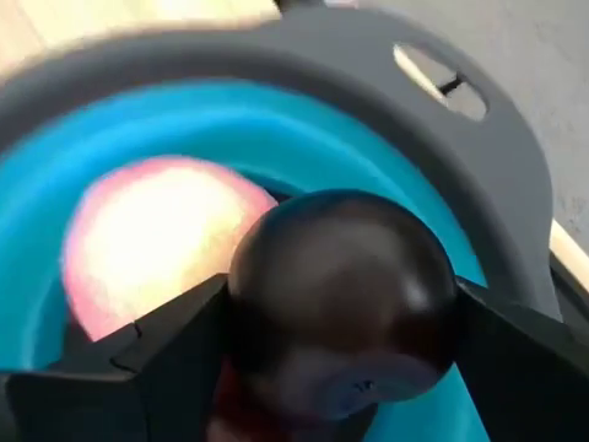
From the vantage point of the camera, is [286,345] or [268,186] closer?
[286,345]

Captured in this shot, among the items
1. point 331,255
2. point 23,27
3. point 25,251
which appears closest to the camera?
point 331,255

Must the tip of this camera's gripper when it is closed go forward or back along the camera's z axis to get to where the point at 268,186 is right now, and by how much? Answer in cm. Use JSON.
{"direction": "forward", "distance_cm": 3.5}

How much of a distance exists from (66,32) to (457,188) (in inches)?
8.05

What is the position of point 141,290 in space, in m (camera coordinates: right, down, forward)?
(-0.041, 0.019, 0.108)

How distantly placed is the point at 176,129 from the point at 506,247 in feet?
0.356

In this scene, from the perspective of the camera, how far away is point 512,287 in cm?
10.9

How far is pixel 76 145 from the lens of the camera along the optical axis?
131 millimetres

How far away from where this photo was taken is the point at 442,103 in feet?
0.383

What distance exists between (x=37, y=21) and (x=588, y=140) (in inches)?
51.97

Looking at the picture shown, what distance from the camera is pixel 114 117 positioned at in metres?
0.129

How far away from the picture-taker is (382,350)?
0.272ft

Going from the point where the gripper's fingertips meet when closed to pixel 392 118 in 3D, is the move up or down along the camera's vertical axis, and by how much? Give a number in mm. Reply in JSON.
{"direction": "up", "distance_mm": 50}

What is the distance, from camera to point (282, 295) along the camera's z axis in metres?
0.086

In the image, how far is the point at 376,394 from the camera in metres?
0.091

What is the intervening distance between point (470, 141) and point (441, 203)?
0.020 m

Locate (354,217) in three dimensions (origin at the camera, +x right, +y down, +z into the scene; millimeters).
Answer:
(13, -1, 90)

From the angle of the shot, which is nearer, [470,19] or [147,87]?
[147,87]

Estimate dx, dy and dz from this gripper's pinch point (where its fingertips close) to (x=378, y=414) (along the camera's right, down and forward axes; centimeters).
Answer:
(1.7, 4.8, 2.9)

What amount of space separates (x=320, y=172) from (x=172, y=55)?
0.059m

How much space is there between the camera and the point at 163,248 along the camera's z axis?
0.361 ft

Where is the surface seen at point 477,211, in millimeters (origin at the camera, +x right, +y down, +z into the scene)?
(53, -3, 114)

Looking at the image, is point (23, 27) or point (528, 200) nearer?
point (528, 200)

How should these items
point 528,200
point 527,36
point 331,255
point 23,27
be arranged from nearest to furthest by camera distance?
1. point 331,255
2. point 528,200
3. point 23,27
4. point 527,36

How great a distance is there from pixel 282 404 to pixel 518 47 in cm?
135.2

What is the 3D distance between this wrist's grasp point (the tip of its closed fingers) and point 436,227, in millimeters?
40

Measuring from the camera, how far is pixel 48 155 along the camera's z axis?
0.130m
